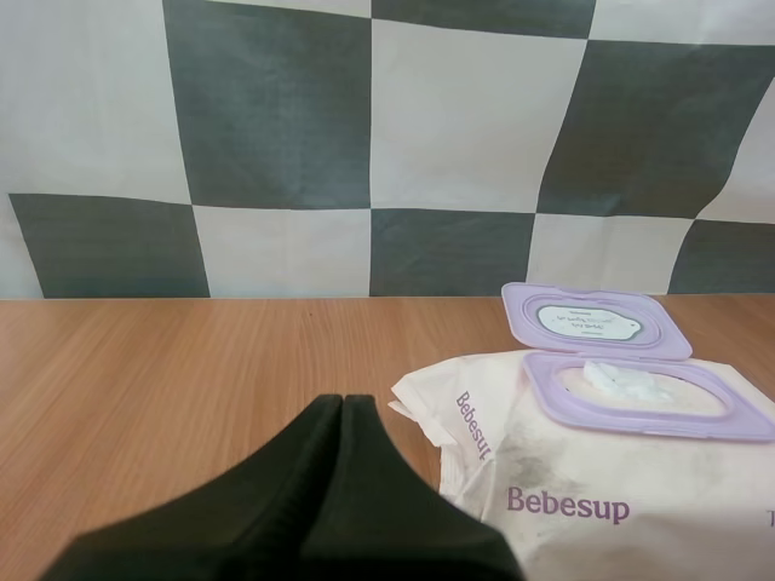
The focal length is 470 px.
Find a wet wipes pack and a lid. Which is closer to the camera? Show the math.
Wet wipes pack: pixel (618, 454), depth ≈ 19.7 cm
Lid: pixel (550, 317), depth ≈ 29.8 cm
Comparison: 19.7 < 29.8
Answer: wet wipes pack
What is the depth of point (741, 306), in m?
0.463
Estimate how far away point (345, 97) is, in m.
0.371
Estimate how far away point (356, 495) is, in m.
0.069
